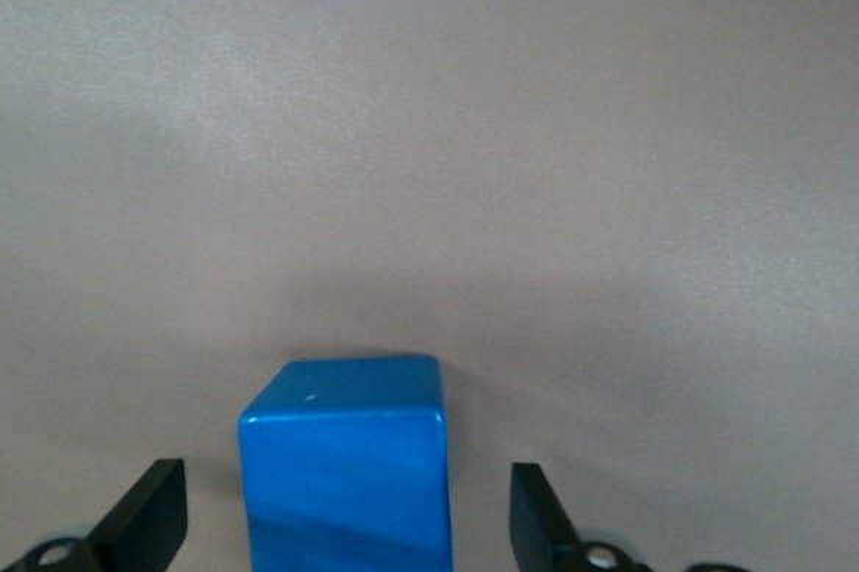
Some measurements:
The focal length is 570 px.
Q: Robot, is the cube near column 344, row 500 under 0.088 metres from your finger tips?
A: Yes
